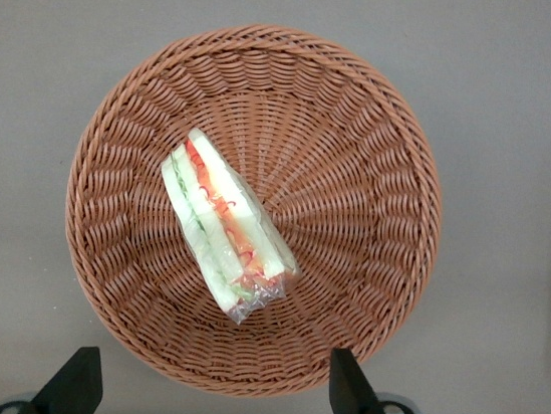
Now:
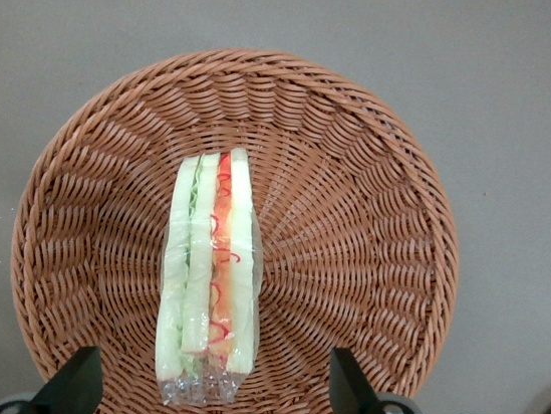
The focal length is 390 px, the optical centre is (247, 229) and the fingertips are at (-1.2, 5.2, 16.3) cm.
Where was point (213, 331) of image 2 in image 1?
[242, 259]
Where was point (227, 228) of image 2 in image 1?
[214, 188]
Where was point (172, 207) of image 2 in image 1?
[172, 201]
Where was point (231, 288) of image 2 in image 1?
[238, 224]
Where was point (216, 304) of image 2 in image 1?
[235, 242]
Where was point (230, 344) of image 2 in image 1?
[258, 259]
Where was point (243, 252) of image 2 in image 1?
[234, 196]
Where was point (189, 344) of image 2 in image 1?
[230, 276]
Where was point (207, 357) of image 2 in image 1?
[248, 277]
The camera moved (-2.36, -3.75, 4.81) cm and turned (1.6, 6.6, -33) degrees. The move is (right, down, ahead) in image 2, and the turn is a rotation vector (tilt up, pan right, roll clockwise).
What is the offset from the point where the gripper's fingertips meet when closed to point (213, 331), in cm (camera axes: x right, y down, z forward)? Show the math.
Same point in image 1: (242, 259)
Lens distortion: small
Corrected for the turn = (242, 259) rotated by (-1.6, -6.6, 33) degrees = (180, 249)
Parallax in y = 249 - 331 = -82 px
Pixels from centre = 249 - 229 = 20 px
Depth = (focal length * move down - pixels from centre * move ahead) / parallax = (390 * (-3.75) - 20 * 4.81) / (-82) = (-1462.5 - 96.2) / (-82) = -1558.7 / (-82) = 19.0 cm
Right of the camera = (x - centre x) * depth / focal length = (213 - 247) * 19.0 / 390 = -1.7 cm
Down from the camera = (y - centre y) * depth / focal length = (331 - 229) * 19.0 / 390 = 5.0 cm
Offset = (right, down, depth) - fingertips = (-1.7, 5.0, 19.0) - (-1.2, 5.2, 16.3) = (-0.5, -0.2, 2.7) cm
Between the fingers? no
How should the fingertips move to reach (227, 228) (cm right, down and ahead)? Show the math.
Same point in image 1: (214, 188)
Lens distortion: small
Corrected for the turn = (214, 188) rotated by (-1.6, -6.6, 33) degrees = (196, 174)
Parallax in y = 174 - 228 = -54 px
Pixels from centre = 174 - 229 = -55 px
Depth = (focal length * move down - pixels from centre * move ahead) / parallax = (390 * (-3.75) - (-55) * 4.81) / (-54) = (-1462.5 - (-264.55)) / (-54) = -1197.95 / (-54) = 22.2 cm
Right of the camera = (x - centre x) * depth / focal length = (227 - 247) * 22.2 / 390 = -1.1 cm
Down from the camera = (y - centre y) * depth / focal length = (228 - 229) * 22.2 / 390 = -0.1 cm
Offset = (right, down, depth) - fingertips = (-1.1, -0.1, 22.2) - (-1.2, 5.2, 16.3) = (0.1, -5.3, 5.9) cm
Between the fingers? no
